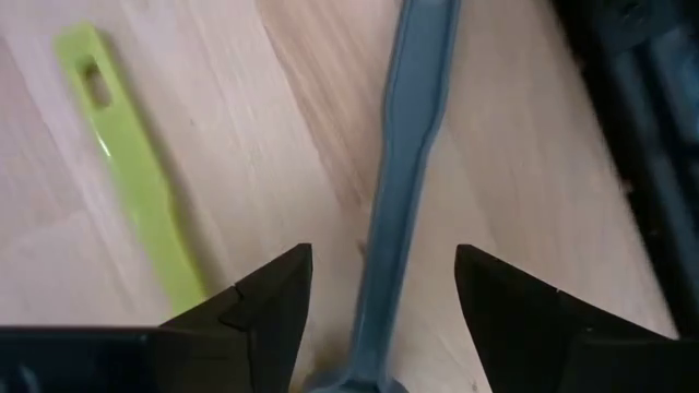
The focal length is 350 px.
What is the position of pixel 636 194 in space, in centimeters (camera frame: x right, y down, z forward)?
(10.1, -0.2, 12.5)

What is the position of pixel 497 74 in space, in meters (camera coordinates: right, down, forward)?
(0.051, -0.044, 0.123)

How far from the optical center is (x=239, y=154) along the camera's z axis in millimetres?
131

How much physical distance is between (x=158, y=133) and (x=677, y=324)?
8.06 inches

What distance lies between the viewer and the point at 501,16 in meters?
0.121

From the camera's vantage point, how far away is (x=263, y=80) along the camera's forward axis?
0.128 metres

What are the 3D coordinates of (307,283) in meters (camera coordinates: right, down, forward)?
(-0.012, 0.022, 0.095)

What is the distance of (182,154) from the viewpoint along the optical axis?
0.133 metres

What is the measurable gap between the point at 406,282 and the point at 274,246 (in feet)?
0.169

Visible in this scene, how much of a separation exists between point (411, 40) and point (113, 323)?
15.8cm

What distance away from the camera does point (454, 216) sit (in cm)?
12.9

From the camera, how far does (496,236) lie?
0.129 m

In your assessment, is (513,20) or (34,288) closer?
(513,20)

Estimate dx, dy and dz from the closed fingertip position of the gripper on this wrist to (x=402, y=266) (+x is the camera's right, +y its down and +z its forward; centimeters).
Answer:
(0.8, 0.5, 1.9)

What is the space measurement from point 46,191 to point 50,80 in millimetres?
43

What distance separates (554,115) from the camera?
0.405 ft

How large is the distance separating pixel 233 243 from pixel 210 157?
3.4 cm

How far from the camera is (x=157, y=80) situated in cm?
13.0

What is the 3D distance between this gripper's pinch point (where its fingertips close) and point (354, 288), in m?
0.030

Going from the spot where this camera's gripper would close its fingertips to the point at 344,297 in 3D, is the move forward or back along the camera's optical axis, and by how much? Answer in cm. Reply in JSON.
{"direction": "forward", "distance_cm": 2.5}

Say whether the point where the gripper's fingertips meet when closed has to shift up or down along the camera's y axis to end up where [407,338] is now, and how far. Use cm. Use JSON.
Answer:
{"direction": "down", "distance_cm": 3.4}

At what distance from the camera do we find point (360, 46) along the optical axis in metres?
0.124

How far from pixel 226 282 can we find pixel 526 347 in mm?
108
